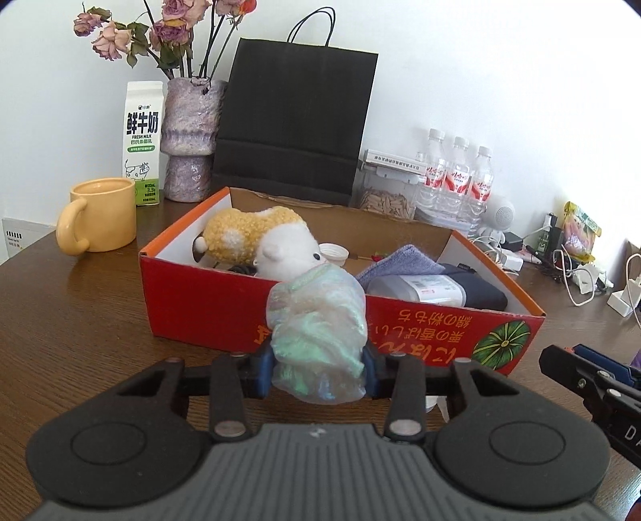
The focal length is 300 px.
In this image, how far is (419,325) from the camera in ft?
0.654

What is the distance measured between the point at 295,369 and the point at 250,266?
182mm

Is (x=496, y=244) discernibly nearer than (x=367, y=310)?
No

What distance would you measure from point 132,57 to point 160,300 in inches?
18.66

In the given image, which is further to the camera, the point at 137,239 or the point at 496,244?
the point at 496,244

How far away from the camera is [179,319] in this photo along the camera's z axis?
200 mm

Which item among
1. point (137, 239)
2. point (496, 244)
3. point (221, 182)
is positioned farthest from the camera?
point (496, 244)

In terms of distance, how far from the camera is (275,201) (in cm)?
38.9

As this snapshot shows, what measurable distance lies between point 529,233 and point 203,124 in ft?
2.704

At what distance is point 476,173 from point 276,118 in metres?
0.434

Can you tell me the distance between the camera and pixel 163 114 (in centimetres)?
45.5

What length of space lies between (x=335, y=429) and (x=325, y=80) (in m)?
0.521

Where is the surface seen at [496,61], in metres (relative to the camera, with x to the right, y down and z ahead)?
(0.421, -0.486, 0.484)

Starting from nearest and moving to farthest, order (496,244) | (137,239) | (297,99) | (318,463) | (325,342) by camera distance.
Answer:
(318,463) → (325,342) → (137,239) → (297,99) → (496,244)

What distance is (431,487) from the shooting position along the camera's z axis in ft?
0.132

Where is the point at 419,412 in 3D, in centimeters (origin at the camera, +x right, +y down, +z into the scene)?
(2.5, 3.6, 6.5)

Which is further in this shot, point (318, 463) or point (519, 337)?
point (519, 337)

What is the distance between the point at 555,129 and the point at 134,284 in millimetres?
943

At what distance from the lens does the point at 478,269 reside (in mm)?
325

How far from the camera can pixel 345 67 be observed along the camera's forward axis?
1.399ft

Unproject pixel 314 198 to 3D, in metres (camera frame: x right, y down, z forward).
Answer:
(-0.008, -0.123, 0.524)

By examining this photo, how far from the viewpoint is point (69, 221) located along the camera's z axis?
240mm

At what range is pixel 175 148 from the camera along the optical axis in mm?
469
